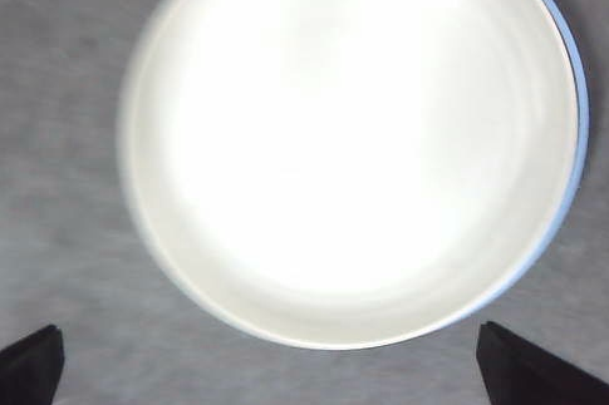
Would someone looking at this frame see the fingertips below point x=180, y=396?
Nope.
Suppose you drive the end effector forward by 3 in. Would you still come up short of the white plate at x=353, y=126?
Yep.
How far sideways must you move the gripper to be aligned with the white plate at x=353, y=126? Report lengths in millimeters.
It comes to 42 mm right.
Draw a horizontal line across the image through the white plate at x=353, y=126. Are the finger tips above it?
Nope.
